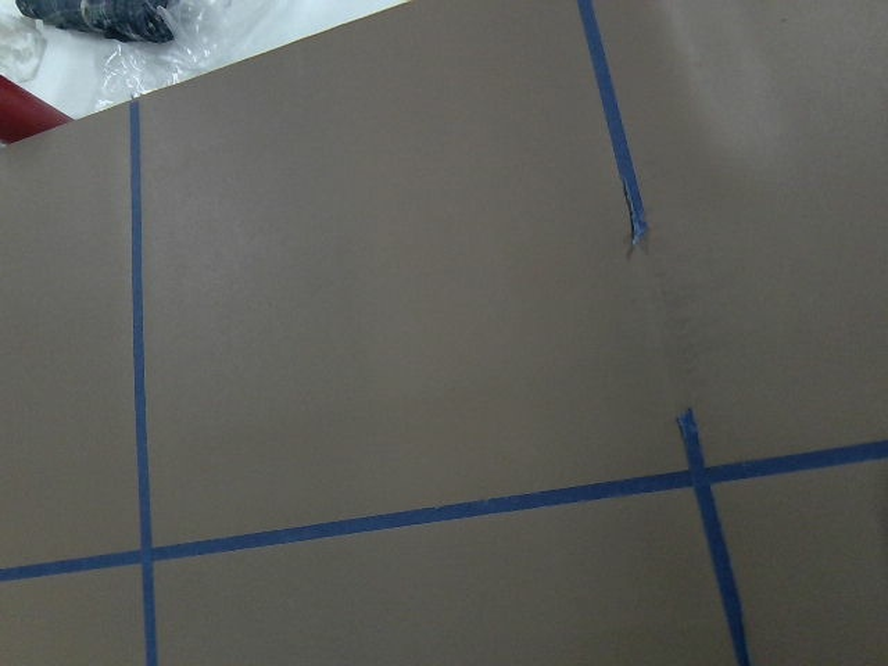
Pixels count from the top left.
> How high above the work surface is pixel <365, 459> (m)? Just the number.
0.000
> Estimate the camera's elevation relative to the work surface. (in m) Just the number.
0.427
